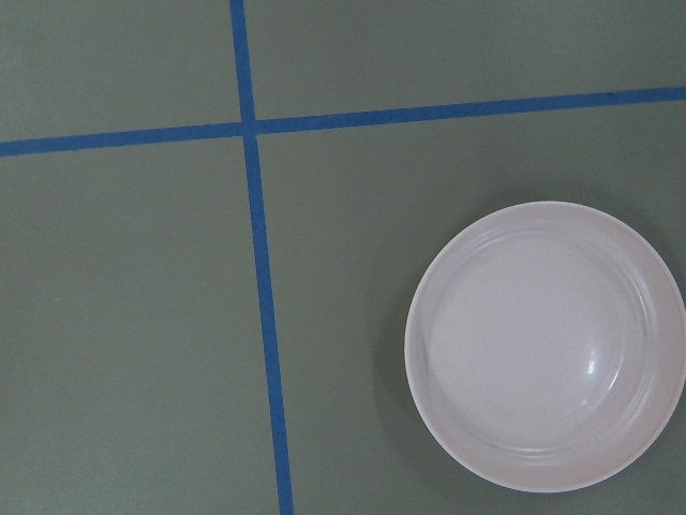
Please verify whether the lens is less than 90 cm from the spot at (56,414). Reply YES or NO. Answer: YES
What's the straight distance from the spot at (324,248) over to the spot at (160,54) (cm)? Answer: About 18.0 cm apart.
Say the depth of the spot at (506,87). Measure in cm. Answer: Its depth is about 36.4 cm.
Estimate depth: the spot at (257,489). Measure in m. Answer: I'd estimate 0.363 m.
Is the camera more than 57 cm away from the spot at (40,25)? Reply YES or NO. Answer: NO
